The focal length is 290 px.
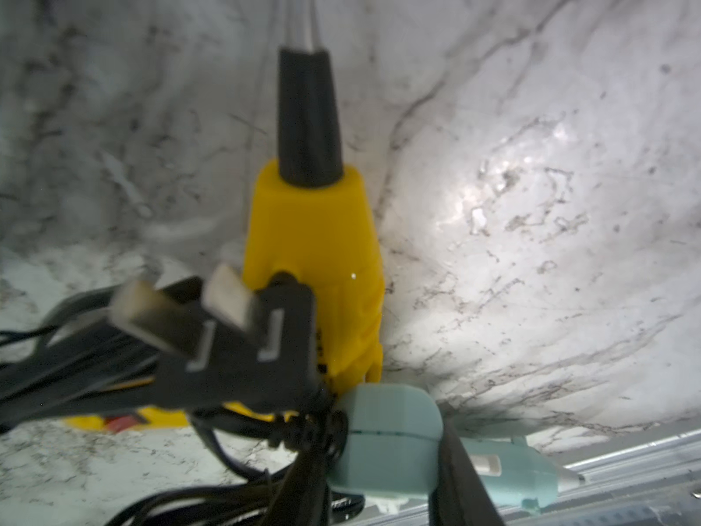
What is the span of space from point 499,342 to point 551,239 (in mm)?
44

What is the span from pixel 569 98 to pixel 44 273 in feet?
0.510

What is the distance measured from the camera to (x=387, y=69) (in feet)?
0.203

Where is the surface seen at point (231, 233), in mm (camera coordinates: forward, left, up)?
(88, 34, 8)

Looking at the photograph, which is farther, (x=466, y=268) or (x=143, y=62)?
(x=466, y=268)

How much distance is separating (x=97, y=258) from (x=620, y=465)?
11.07 inches

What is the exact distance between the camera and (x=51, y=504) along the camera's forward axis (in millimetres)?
238

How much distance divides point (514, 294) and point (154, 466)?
8.95 inches

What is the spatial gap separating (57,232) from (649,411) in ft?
0.817

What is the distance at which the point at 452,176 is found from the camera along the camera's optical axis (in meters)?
0.074

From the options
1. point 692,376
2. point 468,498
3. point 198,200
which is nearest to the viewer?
point 468,498

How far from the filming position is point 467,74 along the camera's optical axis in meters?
0.061

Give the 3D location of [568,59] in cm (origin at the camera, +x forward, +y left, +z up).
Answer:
(5.8, -4.5, 3.9)

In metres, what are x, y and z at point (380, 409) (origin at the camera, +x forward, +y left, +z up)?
(0.075, -0.008, -0.036)

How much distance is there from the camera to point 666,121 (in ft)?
0.204

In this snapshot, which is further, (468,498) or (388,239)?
(388,239)

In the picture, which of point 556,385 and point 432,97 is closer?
point 432,97

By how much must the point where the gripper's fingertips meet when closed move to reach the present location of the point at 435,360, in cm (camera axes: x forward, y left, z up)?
(2.3, -2.7, 1.5)

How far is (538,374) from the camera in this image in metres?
0.120

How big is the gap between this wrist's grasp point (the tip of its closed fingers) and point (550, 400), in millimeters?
94

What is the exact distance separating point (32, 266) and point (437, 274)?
127 mm

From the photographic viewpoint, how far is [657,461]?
162mm

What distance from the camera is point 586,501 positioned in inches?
7.91

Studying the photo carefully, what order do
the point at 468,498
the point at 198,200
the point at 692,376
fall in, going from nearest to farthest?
the point at 468,498 → the point at 198,200 → the point at 692,376

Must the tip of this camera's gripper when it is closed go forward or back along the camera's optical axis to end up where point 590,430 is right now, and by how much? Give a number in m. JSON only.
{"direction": "forward", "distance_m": 0.051}

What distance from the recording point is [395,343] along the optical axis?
113 mm

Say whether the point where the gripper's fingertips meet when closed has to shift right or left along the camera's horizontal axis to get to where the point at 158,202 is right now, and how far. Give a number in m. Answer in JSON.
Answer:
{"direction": "left", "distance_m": 0.060}
